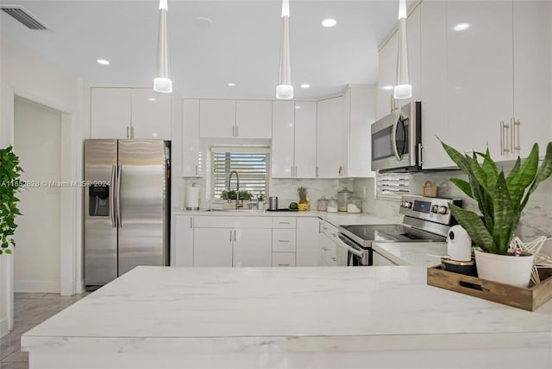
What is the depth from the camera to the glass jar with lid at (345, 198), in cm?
415.6
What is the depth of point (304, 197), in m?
4.434
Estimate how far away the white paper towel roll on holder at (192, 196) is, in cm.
414.5
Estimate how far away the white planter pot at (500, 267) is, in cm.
92.7
